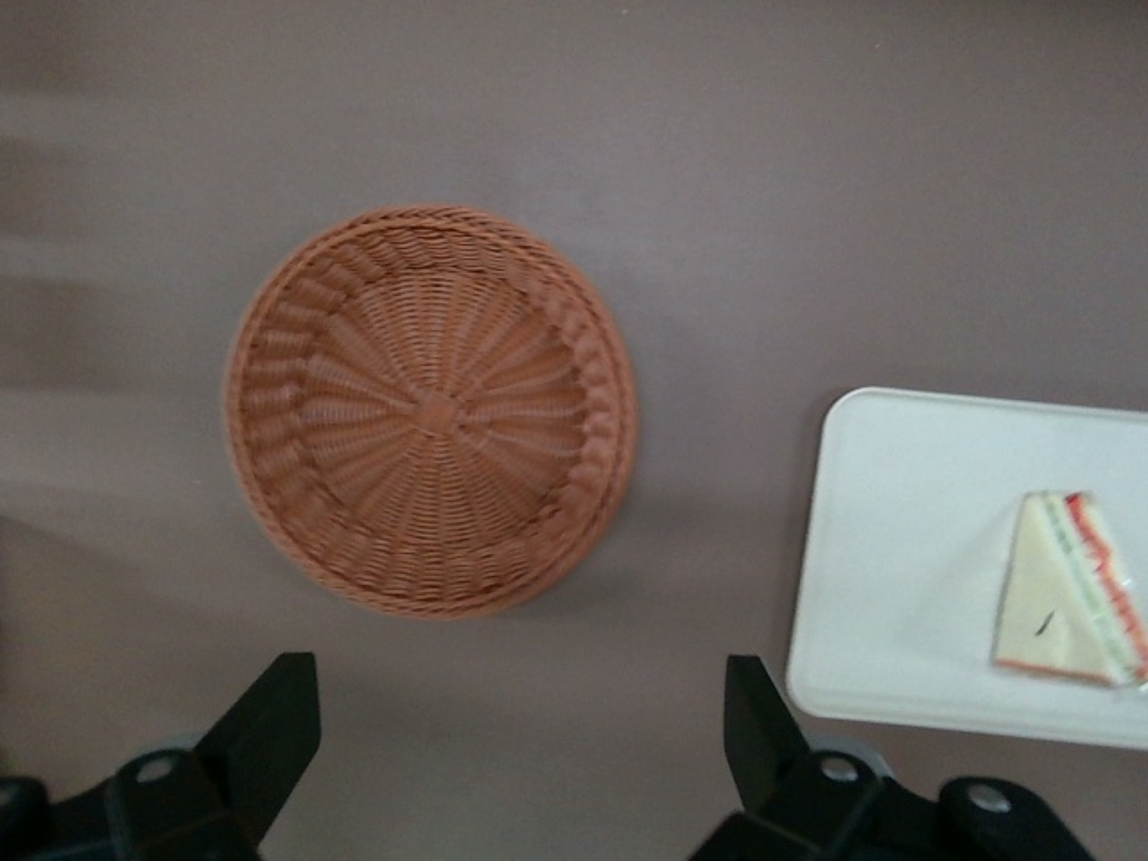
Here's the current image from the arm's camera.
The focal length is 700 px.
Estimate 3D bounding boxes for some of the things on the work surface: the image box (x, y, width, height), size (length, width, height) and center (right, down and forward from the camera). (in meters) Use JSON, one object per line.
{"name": "brown wicker basket", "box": [226, 206, 411, 413], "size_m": [0.281, 0.281, 0.062], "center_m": [-0.101, -0.011, 0.514]}

